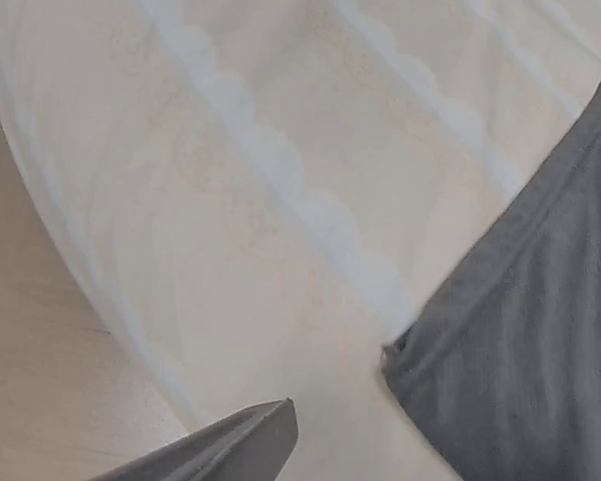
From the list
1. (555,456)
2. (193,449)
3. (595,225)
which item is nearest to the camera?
(193,449)

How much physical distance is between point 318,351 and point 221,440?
1.91 inches

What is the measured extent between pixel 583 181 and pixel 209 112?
0.163m

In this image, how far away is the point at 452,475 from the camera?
4.50 inches

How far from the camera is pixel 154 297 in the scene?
0.441 ft

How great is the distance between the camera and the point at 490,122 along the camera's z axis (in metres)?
0.163

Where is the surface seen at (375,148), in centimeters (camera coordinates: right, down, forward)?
(2.7, -3.4, 14.9)

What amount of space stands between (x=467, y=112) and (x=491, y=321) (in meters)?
0.093

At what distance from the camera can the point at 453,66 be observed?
0.565ft

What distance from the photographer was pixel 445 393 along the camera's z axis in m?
0.120

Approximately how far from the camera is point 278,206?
13.7 centimetres

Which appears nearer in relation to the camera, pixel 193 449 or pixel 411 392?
pixel 193 449

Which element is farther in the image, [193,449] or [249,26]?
[249,26]

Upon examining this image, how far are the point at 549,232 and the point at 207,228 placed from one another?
5.06 inches

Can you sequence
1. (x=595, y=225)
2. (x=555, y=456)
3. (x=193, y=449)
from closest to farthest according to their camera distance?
(x=193, y=449) → (x=555, y=456) → (x=595, y=225)

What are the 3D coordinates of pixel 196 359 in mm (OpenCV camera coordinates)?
(-33, 36, 130)

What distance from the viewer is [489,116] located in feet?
0.539

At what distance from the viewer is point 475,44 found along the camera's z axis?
0.180 metres

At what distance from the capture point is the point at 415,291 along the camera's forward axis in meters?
0.133

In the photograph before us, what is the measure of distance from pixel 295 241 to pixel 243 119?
47 mm

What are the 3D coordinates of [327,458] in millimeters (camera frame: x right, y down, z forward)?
(4, 66, 120)

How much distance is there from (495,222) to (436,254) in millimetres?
29

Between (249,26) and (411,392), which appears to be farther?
(249,26)
